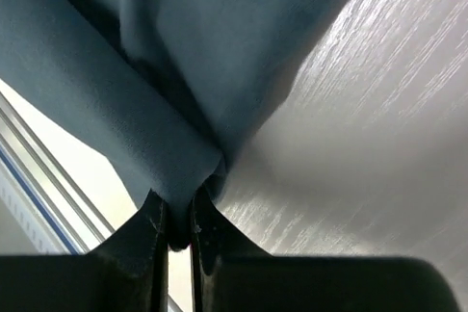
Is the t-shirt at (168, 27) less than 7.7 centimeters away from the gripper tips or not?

Yes.

